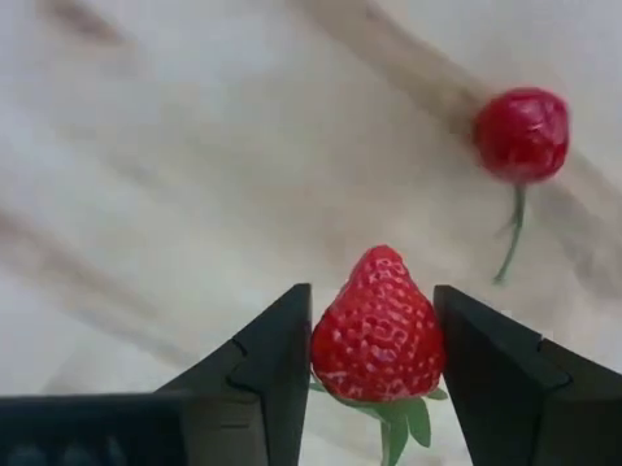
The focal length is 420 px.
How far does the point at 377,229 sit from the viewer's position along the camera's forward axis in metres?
0.134

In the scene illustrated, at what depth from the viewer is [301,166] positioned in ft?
0.408

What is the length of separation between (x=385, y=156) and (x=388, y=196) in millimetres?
13

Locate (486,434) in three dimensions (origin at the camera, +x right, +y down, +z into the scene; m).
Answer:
(0.033, 0.038, 0.076)

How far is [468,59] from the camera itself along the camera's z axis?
0.359 feet

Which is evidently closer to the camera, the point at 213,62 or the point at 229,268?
the point at 213,62

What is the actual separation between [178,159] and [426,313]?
0.265 feet

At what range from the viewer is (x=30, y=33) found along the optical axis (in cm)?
10.9

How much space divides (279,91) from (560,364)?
0.091 metres

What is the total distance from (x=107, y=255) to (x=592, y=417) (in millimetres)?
134

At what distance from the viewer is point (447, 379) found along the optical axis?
0.094 meters

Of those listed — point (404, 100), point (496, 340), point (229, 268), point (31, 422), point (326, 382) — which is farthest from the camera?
point (229, 268)

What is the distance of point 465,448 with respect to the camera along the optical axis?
0.618 feet

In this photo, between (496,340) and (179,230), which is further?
(179,230)

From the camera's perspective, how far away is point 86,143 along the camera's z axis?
12.2cm

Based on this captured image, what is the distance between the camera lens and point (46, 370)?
162mm

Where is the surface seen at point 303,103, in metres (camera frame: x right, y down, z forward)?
(-0.002, -0.036, 0.116)

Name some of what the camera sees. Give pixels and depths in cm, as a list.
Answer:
- strawberry (375, 329): 8.8 cm
